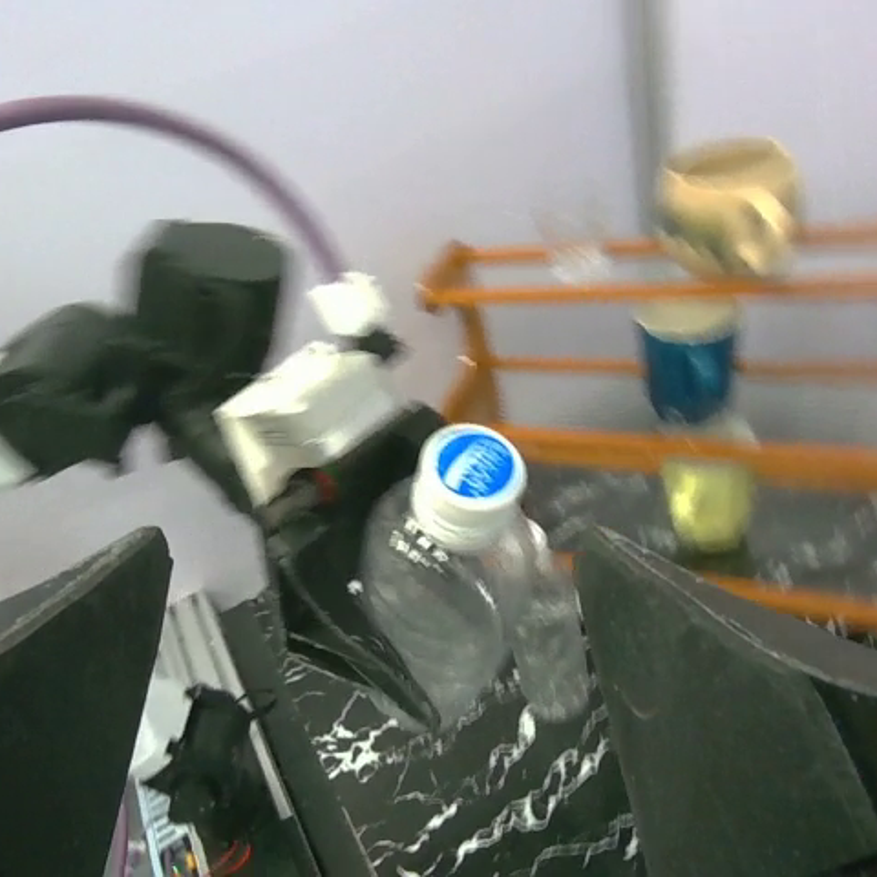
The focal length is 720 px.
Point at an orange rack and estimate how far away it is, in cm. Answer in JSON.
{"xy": [815, 466], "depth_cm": 57.8}
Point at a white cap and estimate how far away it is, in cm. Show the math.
Pixel: (470, 475)
Edges: (452, 551), (483, 429)
Apparent span = √((483 − 452)² + (551 − 429)²) = 126 px
Physical span ≈ 3.8 cm
Depth = focal length × physical span / apparent span = 720 × 3.8 / 126 = 21.7 cm
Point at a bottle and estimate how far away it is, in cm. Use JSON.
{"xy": [454, 558], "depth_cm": 23.6}
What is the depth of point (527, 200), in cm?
84.3
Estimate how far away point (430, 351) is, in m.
0.880
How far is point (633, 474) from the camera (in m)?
0.839
